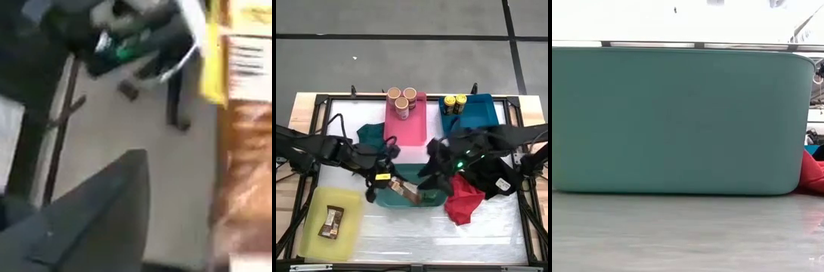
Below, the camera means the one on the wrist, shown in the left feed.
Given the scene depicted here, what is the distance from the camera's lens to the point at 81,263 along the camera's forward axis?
0.225 feet

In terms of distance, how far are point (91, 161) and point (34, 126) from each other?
41.6 centimetres

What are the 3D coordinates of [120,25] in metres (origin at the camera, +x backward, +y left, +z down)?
(-0.822, 0.025, -0.194)

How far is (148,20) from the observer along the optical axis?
771 millimetres

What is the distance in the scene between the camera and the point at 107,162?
2.094 m

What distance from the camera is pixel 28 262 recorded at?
0.063 m

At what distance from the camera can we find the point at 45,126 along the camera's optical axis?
2.468 meters

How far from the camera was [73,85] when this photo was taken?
2.577 meters

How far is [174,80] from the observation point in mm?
1906

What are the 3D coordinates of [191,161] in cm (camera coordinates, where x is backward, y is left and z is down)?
(-174.8, -21.1, 9.2)

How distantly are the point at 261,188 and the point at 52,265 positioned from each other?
0.302 feet

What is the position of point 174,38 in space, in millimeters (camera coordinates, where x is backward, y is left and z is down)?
(-734, -62, -154)

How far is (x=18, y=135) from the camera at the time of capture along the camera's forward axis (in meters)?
2.328

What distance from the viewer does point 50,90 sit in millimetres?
2513

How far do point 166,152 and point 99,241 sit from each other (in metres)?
1.786
